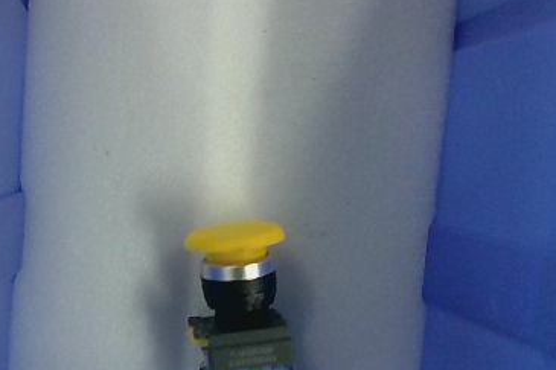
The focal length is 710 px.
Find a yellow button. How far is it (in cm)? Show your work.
Position in the image: (230, 244)
Edge pixels: (188, 249), (283, 239)
Apparent size = √((283 - 188)² + (249 - 239)²) = 96 px
Physical size ≈ 3.6 cm
Depth = focal length · physical size / apparent size = 710 · 3.6 / 96 = 26.6 cm
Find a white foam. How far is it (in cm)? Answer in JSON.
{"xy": [239, 34], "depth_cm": 28.7}
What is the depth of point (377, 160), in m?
0.30
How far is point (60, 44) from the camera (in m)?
0.28
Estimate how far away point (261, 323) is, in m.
0.27
